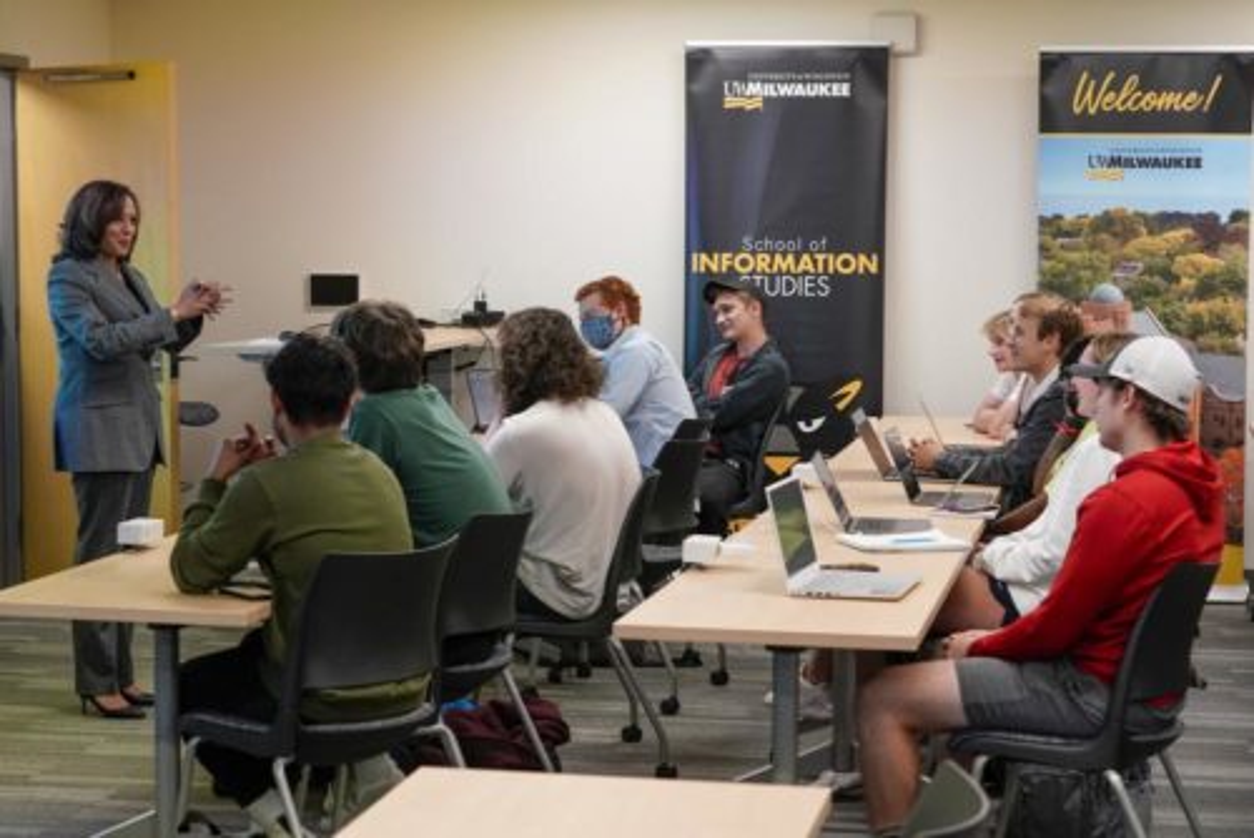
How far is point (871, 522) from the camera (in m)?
5.55
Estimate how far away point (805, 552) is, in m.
4.50
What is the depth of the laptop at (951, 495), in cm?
624.6
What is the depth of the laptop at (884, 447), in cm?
692.6
